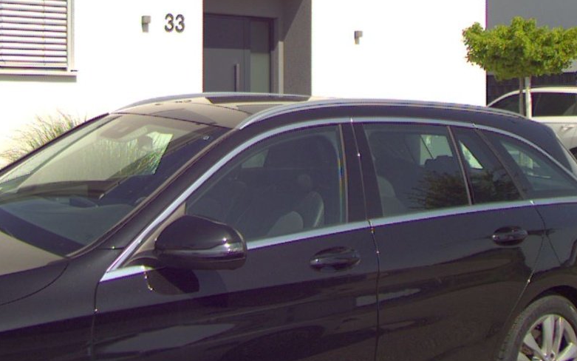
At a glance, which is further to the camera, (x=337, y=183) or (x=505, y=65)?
(x=505, y=65)

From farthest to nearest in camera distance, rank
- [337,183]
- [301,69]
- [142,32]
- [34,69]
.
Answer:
[301,69], [142,32], [34,69], [337,183]

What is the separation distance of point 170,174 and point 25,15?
4.61 m

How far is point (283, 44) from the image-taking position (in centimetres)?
1024

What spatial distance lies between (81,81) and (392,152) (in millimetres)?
4318

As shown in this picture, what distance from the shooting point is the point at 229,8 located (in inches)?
381

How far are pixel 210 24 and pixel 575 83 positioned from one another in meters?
5.95

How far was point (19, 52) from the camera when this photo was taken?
7456 mm

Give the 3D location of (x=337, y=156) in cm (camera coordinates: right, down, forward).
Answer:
(17, -9, 279)

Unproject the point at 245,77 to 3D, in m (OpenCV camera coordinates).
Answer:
(-0.61, -1.37, 10.11)

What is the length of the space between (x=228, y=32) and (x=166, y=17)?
62.8 inches

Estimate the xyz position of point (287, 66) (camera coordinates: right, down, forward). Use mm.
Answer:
(-38, -1516, 10190)

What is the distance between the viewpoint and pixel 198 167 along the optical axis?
2.46 metres

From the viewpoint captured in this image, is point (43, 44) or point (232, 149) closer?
point (232, 149)

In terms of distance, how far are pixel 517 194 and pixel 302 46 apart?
6734mm

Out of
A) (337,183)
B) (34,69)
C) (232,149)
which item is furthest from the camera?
(34,69)

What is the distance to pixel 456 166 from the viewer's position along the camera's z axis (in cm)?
318

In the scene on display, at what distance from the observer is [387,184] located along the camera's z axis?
332 cm

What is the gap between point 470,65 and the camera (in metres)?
12.0

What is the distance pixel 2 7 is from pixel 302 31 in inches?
163

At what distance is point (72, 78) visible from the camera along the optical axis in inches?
305

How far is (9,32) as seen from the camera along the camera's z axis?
24.2 ft

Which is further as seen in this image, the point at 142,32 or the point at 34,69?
the point at 142,32
